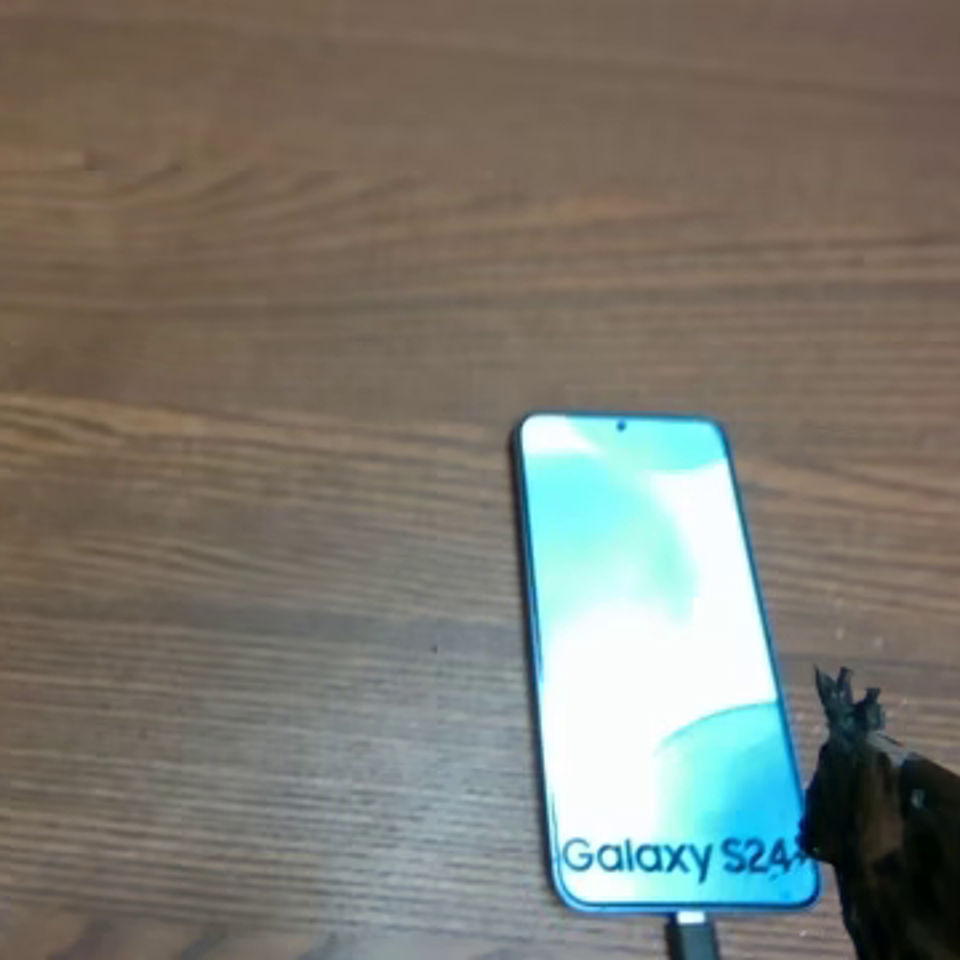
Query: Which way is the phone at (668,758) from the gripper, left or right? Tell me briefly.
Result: With the gripper as reference, the phone at (668,758) sits to the right.
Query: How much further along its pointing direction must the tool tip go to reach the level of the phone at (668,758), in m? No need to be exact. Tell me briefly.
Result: Looking down the gripper's axis, the fingertips are behind the phone at (668,758) by 0.12 metres.
